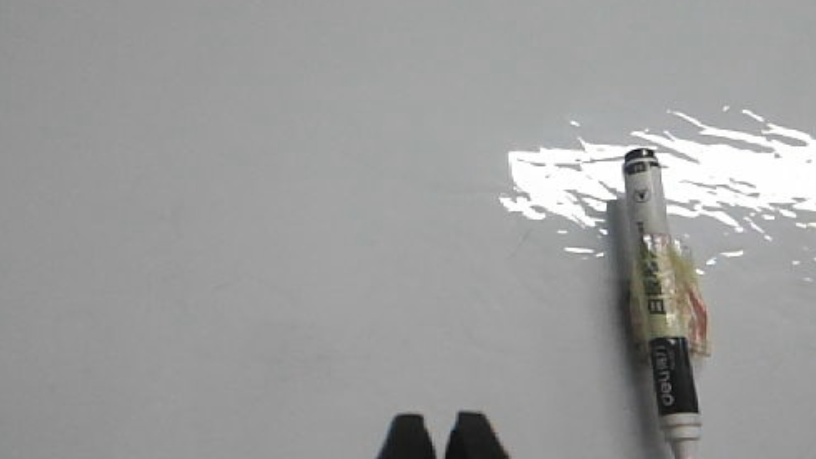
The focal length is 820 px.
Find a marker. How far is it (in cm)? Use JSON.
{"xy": [663, 326], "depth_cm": 29.8}
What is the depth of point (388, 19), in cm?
39.2
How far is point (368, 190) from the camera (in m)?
0.35
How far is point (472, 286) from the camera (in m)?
0.33
